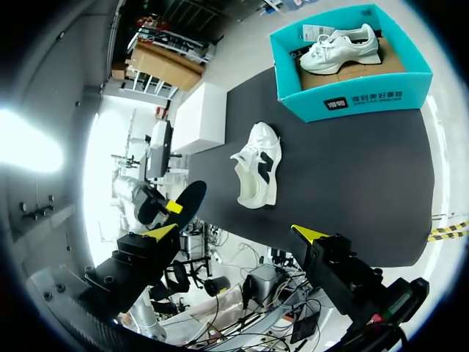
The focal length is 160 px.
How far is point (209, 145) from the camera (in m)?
0.757
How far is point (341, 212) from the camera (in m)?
0.328
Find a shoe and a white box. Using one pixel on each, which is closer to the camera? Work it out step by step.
Shoe: at (259, 157), depth ≈ 46.6 cm
White box: at (201, 116), depth ≈ 64.5 cm
Depths: 46.6 < 64.5
Closer: shoe
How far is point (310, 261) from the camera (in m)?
0.074
